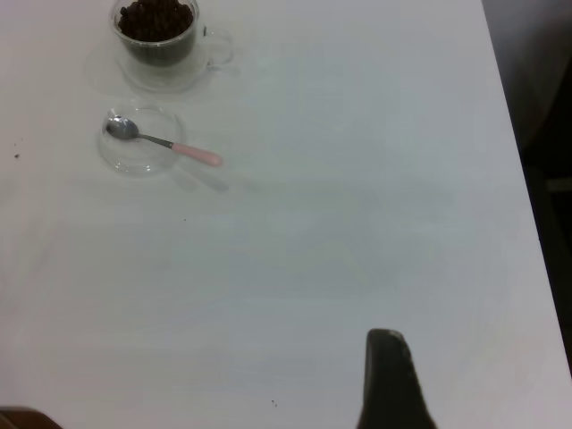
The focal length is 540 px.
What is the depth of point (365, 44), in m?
0.633
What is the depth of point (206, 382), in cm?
44.7
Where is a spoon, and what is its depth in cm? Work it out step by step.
Location: (120, 127)
Opposite edges: (107, 123), (221, 161)
Span in pixels = sqrt((221 - 107)^2 + (161 - 123)^2) = 120 px
Actual span: about 12.5 cm
Depth = focal length * actual span / span in pixels = 540 * 12.5 / 120 = 56.2 cm
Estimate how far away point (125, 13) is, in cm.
55.2
